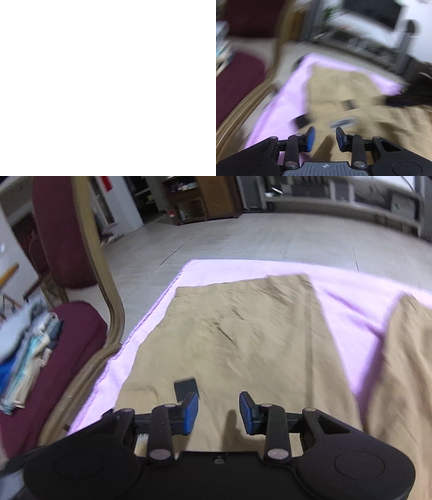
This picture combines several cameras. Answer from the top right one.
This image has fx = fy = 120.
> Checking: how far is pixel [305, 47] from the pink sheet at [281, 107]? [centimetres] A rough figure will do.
179 centimetres
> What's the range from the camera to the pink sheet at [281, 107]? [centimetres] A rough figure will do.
21 centimetres
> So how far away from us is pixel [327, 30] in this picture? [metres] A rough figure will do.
2.01 metres
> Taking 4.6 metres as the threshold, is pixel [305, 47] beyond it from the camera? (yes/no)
No
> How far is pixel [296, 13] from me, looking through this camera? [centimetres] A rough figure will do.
168 centimetres
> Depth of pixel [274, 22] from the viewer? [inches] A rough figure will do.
11 inches
